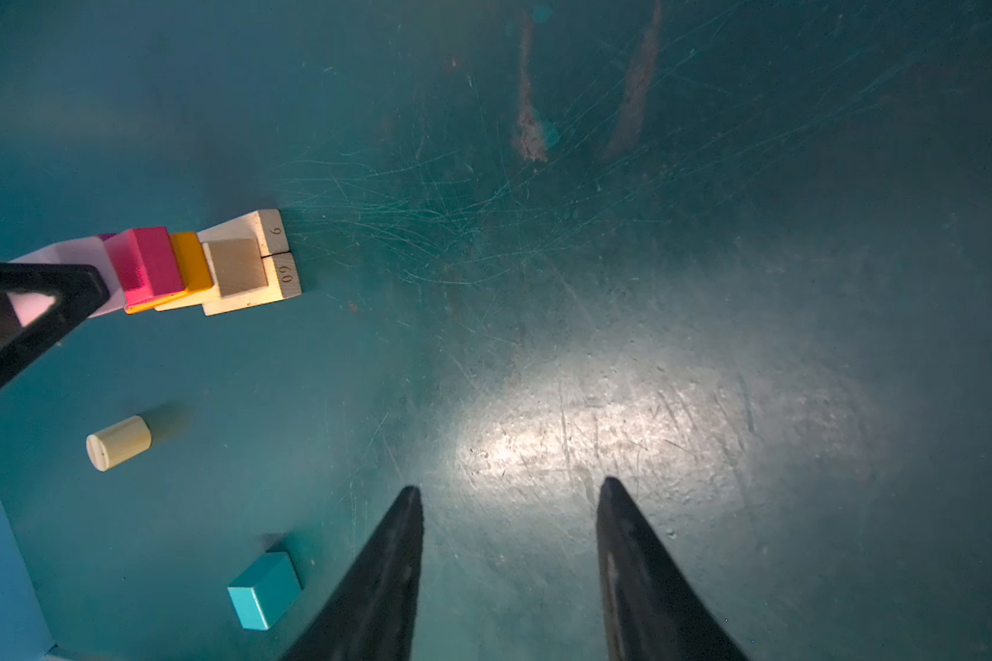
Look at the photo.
<question>Seen from the camera, which direction should I sweep my arm to get from the tan cylinder at pixel (x=116, y=443) over to the teal cube at pixel (x=266, y=588): left or right?</question>
<answer>right</answer>
<question>Which side edge, right or left, would the teal cube at pixel (x=266, y=588) leave the frame through if it took the shortest horizontal path out?</question>
<answer>left</answer>
<question>If you index the photo as a matrix with rows counted from the top, does the tan cylinder at pixel (x=116, y=443) sit in an earlier row than the teal cube at pixel (x=266, y=588)?</question>
<answer>yes</answer>
<question>If I poke the tan cylinder at pixel (x=116, y=443) on its right side, will it slide toward the centre of the photo?</question>
<answer>no</answer>
